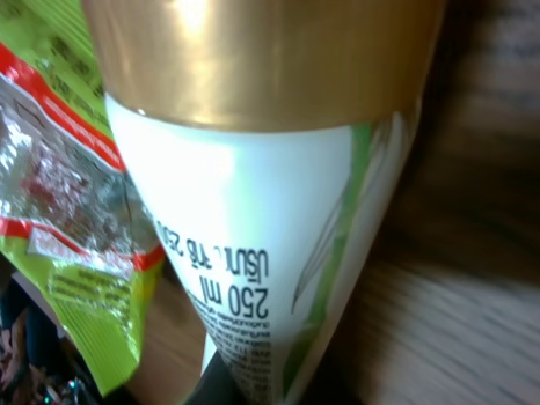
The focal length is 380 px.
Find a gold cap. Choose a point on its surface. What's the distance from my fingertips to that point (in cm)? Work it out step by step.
Where the fingertips would meet: pixel (273, 344), depth ≈ 9.5 cm
Gold cap: pixel (256, 65), depth ≈ 4.7 cm
Forward = object depth − fingertip depth = 4.7 − 9.5 = -4.8 cm
Right of the fingertips ≈ -0.2 cm
Down from the fingertips ≈ -5.2 cm
Total distance = √(forward² + right² + down²) = √((-4.8)² + (-0.2)² + (-5.2)²) = 7.1 cm
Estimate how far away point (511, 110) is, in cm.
6.7
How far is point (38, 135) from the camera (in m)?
0.131
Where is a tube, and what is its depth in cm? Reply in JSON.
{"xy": [263, 88], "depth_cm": 4.8}
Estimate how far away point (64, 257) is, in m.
0.160
